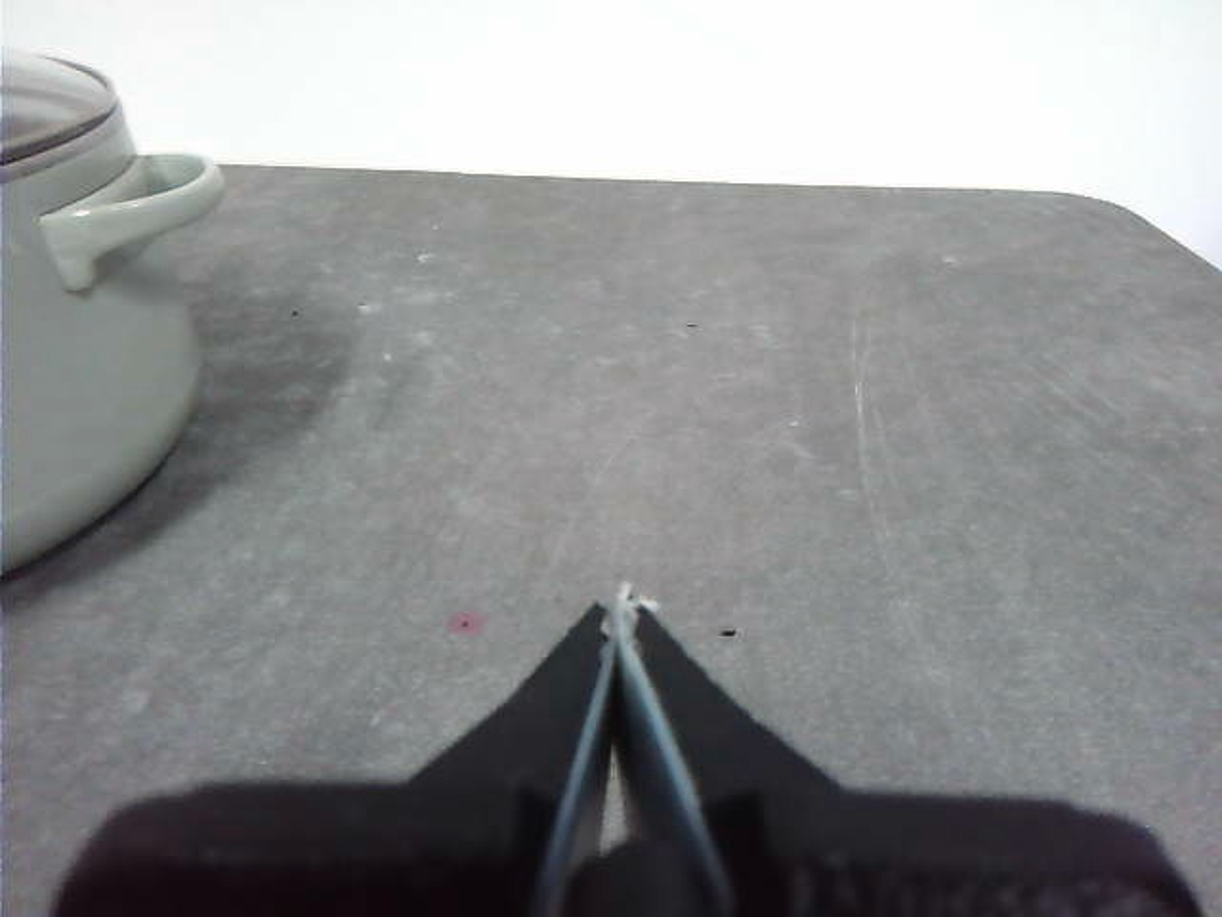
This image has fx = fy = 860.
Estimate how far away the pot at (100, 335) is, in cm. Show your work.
Real size ≈ 14.9 cm
Edges: (111, 88), (111, 505)
Size in the image = 505 - 88 = 417 px
Depth = focal length * real size / size in the image = 860 * 14.9 / 417 = 30.7 cm
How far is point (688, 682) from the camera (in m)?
0.100
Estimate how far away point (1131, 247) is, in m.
0.635
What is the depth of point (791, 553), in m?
0.327
